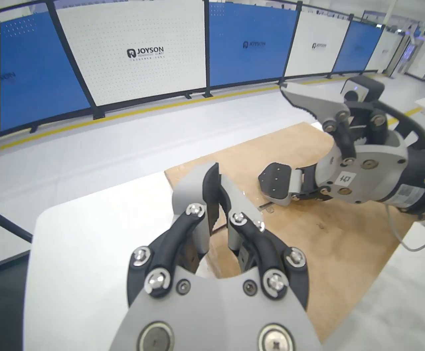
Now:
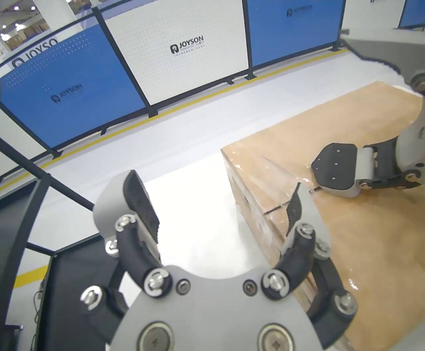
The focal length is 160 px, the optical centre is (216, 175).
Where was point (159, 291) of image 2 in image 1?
on the gripper
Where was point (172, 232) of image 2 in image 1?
[107, 256]
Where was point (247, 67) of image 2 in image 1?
[204, 85]
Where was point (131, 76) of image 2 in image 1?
[78, 72]
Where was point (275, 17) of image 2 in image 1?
[233, 46]
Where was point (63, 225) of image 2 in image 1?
out of view
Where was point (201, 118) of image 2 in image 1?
[155, 128]
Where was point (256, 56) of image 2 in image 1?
[214, 77]
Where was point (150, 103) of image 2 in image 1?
[97, 104]
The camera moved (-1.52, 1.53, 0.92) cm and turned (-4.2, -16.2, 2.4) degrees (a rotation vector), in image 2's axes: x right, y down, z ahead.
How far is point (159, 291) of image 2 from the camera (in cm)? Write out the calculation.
In image 1: it moves with the camera, so can't triangulate
Depth by eye: about 5.5 cm
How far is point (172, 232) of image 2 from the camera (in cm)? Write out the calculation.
In image 1: (107, 256)
Lens distortion: too large to triangulate
Depth by eye: about 33.9 cm
